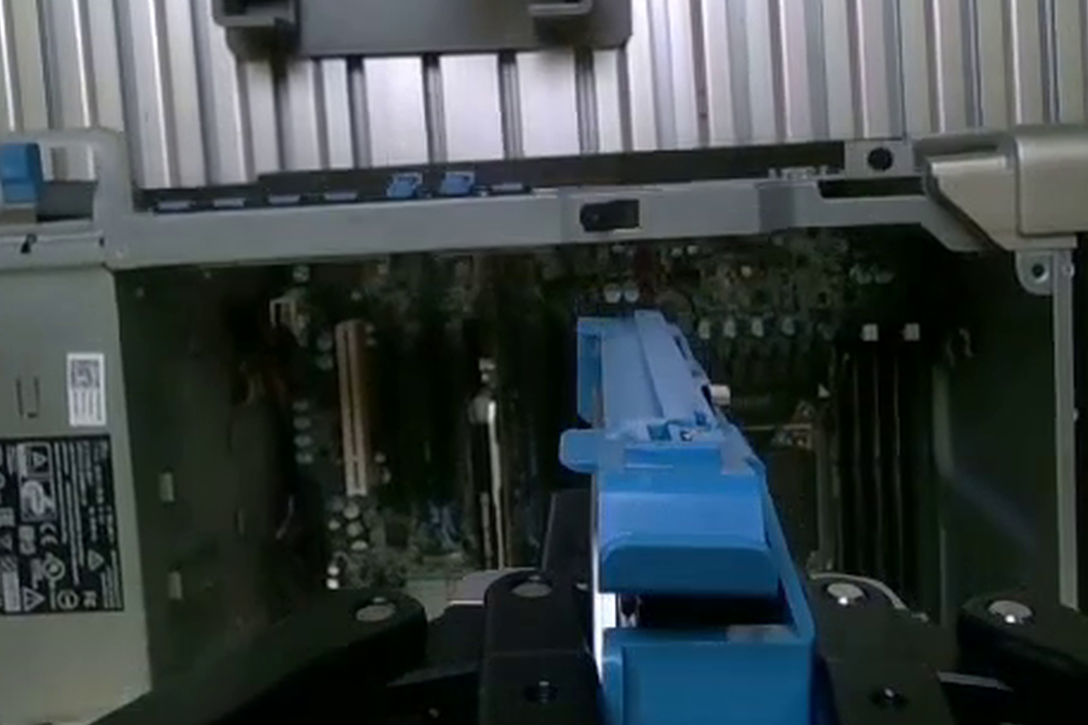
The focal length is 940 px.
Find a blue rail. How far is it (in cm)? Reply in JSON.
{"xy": [707, 702], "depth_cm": 9.1}
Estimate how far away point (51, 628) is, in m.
0.329
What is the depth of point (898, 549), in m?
0.471
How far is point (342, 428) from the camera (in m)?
0.463
